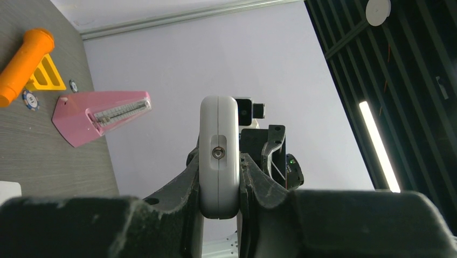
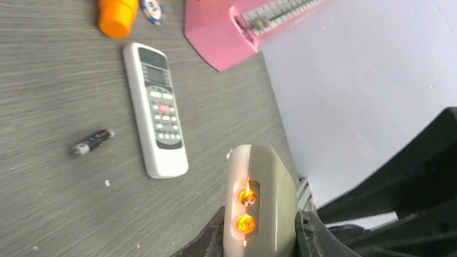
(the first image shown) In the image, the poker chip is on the left.
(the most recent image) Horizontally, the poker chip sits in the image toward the left.
